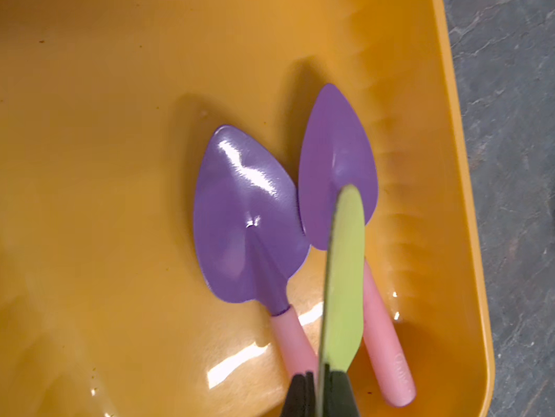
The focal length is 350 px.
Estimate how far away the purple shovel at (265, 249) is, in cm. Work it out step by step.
Actual size ≈ 7.0 cm
Edge pixels: (199, 262), (307, 241)
Size in the image = √((307 − 199)² + (262 − 241)²) = 110 px
Depth = focal length × actual size / size in the image = 350 × 7.0 / 110 = 22.3 cm
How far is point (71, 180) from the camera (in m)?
0.18
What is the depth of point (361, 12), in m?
0.23
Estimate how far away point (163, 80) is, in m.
0.19
